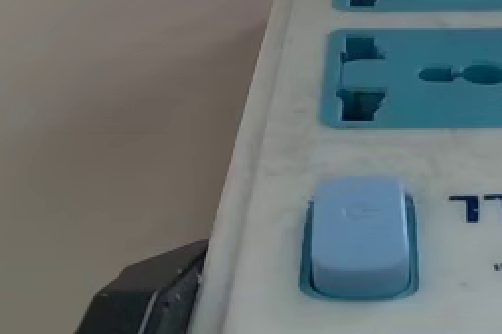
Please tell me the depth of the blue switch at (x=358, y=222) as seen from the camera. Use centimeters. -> That's 8.6cm.
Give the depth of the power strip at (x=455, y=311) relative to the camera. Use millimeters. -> Roughly 81mm.
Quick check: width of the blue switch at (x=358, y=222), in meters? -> 0.011m or so.
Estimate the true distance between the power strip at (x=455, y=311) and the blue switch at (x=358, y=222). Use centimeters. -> I'd say 1.5cm.
